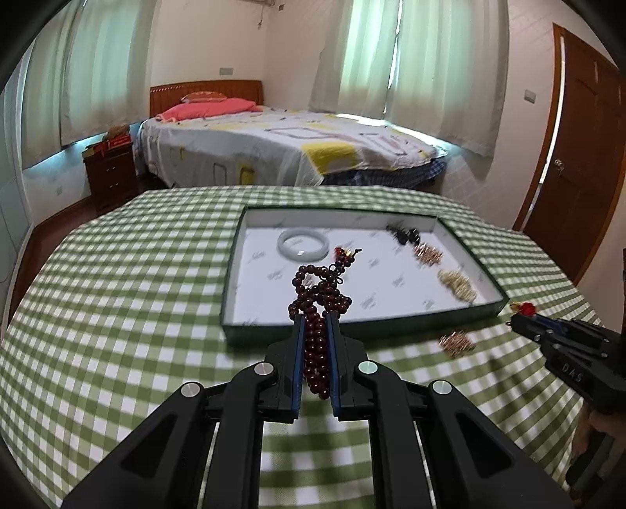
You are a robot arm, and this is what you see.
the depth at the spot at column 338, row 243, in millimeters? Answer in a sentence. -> It's 340 millimeters away.
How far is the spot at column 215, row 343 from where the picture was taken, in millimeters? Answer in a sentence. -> I'd estimate 196 millimeters.
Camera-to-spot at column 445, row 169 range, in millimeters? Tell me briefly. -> Looks like 1544 millimeters.
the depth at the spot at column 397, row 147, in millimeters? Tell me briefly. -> Looks like 1093 millimeters.
